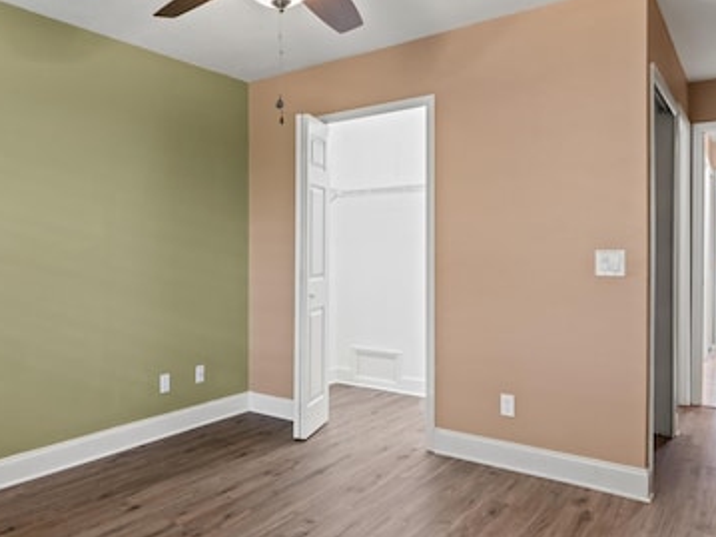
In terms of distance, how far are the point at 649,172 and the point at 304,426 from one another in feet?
8.01

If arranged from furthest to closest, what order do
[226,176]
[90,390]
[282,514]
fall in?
[226,176]
[90,390]
[282,514]

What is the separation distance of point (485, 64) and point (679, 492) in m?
2.52

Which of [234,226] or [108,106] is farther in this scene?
[234,226]

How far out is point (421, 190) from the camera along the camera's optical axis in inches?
214

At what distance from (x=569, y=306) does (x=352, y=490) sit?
152 centimetres

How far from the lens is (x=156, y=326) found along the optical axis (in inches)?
151

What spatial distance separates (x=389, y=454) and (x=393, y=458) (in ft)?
0.23

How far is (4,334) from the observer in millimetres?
2929

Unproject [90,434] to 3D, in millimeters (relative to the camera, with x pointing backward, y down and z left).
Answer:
(-3375, 995, 1602)

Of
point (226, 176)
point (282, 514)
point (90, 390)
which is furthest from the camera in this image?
point (226, 176)

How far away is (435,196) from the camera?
150 inches

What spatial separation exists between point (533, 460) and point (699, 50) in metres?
2.93

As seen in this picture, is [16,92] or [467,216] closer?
[16,92]

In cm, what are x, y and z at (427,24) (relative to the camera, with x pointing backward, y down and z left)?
(-364, -144, -39)

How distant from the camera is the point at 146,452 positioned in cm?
355

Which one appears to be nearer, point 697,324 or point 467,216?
point 467,216

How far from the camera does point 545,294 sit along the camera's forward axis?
11.5 feet

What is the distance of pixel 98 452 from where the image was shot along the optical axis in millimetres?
3408

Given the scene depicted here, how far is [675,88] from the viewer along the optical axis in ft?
14.3

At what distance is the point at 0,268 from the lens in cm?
291

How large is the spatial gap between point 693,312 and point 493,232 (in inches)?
91.3

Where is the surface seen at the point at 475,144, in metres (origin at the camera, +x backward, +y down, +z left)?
(-3.70, -0.73, -0.67)
